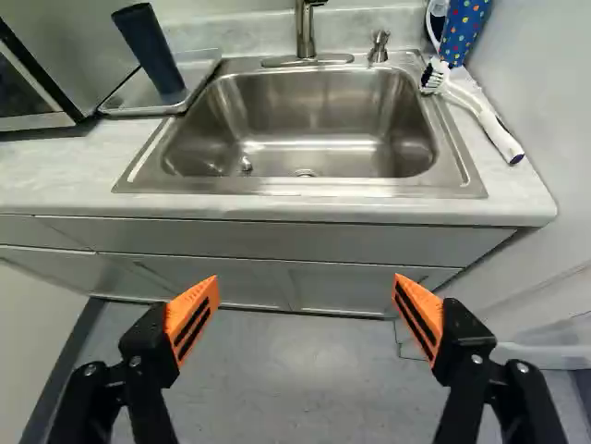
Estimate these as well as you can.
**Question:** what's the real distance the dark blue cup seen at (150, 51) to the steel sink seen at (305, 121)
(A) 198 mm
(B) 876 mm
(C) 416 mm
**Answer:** C

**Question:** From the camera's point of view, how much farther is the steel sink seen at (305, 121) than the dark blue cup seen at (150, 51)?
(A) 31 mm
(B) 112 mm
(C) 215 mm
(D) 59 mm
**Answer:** C

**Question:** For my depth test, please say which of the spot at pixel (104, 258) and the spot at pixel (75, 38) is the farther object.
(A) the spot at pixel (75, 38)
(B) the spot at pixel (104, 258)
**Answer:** B

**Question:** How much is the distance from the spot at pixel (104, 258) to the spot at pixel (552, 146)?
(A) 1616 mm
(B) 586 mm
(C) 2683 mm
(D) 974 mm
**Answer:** D

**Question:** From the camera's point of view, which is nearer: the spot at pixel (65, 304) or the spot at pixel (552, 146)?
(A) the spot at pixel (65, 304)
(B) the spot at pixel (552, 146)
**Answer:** B

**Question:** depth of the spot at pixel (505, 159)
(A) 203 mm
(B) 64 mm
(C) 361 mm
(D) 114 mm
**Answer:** C

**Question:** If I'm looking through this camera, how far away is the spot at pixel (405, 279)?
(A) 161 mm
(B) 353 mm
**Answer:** A

